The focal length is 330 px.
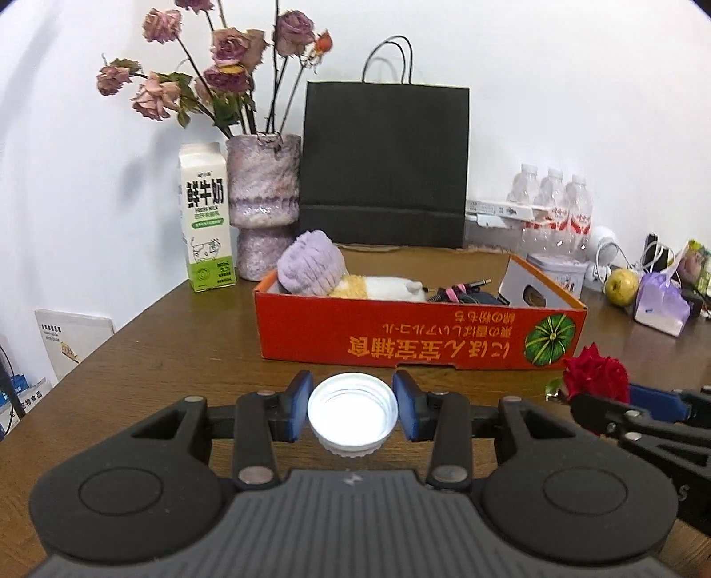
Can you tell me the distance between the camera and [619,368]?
0.146 m

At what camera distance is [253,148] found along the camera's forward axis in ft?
1.466

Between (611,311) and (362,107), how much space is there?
533mm

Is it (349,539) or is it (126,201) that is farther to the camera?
(126,201)

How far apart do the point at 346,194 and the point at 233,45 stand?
0.279 meters

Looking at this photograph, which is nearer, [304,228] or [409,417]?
[409,417]

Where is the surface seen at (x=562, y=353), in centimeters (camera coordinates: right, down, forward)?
(21.5, 5.9, 28.9)

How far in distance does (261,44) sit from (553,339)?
499mm

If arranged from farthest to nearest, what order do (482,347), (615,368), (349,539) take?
1. (482,347)
2. (615,368)
3. (349,539)

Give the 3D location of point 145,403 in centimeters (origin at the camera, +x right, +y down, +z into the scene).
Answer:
(-18.1, 9.3, 23.7)

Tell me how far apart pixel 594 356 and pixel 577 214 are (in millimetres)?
505

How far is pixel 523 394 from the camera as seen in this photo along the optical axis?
267mm

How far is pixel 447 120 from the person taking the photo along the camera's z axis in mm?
427

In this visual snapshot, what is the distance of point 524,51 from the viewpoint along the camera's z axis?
0.459 m

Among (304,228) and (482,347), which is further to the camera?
(304,228)

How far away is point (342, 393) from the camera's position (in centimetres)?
13.9

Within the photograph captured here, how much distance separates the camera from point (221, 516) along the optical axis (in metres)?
0.046

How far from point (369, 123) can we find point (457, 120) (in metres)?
0.132

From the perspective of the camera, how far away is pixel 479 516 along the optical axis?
0.154 feet

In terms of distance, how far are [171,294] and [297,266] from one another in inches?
11.26

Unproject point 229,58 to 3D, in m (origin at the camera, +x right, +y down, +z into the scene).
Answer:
(-0.161, -0.309, 0.325)

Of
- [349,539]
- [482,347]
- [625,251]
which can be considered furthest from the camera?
[625,251]

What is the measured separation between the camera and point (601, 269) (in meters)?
0.552
